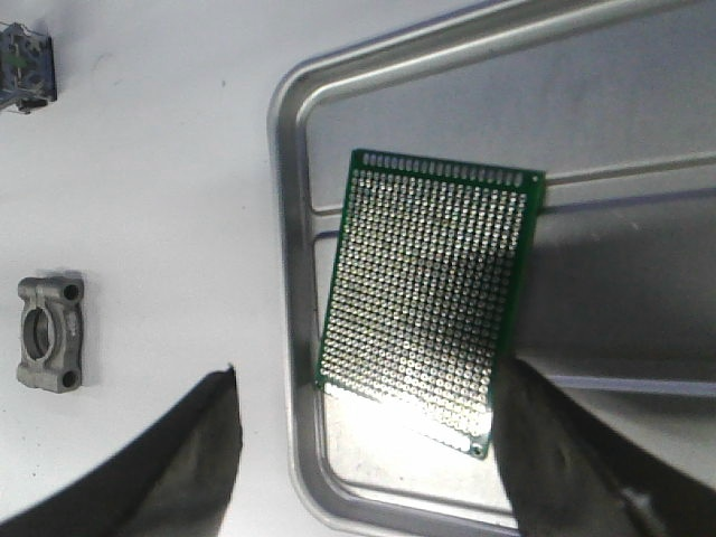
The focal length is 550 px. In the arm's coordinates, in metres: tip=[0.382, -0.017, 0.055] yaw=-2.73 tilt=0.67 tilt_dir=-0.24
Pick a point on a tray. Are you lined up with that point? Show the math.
Tray: pixel (593, 94)
Going straight down, the gripper lands at: (458, 369)
Error right in the image ≈ 0.038 m
Error up in the image ≈ 0.071 m
Image right, in the arm's axes = (cos(yaw), sin(yaw)) = (cos(-2.73), sin(-2.73)) = (-0.916, -0.400)
Image up, in the arm's axes = (-sin(yaw), cos(yaw)) = (0.400, -0.916)
Move = error right · image right + error up · image up = 0.038 · (-0.916, -0.400) + 0.071 · (0.400, -0.916) = (-0.006, -0.080) m
Goal = tip + move = (0.382, -0.017) + (-0.006, -0.080) = (0.376, -0.097) m
Length of the move = √((-0.006)² + (-0.080)²) = 0.080 m
Lined up (within 0.02 m)? 0.080 ≥ 0.02, so no
